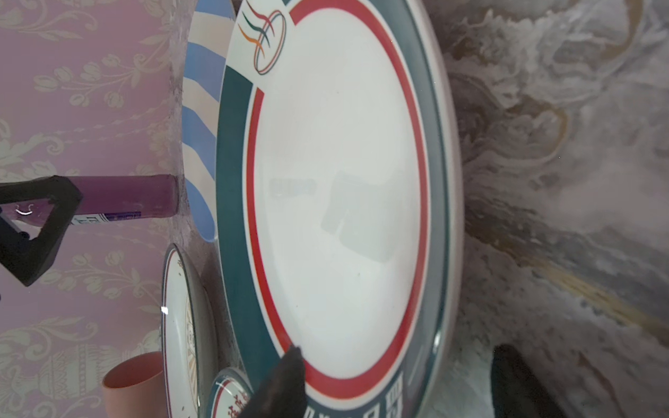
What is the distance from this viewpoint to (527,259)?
0.285 feet

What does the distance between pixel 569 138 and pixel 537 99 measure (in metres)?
0.012

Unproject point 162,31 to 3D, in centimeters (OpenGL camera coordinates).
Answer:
(-27.1, 27.1, -60.2)

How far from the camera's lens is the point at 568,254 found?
7.7 cm

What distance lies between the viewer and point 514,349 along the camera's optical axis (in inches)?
3.66

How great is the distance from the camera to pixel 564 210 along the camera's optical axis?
7.7cm

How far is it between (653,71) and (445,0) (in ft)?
0.206

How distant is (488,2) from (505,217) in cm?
5.6

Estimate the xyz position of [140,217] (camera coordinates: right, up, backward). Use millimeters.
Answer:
(-238, -5, -508)

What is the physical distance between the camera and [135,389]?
0.537m

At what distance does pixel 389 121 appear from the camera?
4.68 inches

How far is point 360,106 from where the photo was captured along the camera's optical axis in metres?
0.136

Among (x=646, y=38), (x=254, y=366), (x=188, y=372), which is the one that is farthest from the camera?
(x=188, y=372)

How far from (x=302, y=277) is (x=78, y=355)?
0.633m

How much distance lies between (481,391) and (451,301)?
19 millimetres

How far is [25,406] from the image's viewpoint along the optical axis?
2.155 feet

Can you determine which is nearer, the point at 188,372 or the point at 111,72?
the point at 188,372

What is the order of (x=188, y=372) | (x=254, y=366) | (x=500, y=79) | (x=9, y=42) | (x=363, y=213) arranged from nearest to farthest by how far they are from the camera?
(x=500, y=79) → (x=363, y=213) → (x=254, y=366) → (x=188, y=372) → (x=9, y=42)

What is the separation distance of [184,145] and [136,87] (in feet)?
0.897

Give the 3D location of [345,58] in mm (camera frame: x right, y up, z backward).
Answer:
(5, 58, -142)

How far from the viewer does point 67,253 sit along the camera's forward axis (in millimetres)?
628

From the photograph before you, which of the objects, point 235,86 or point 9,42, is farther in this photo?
point 9,42

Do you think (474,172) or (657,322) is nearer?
(657,322)
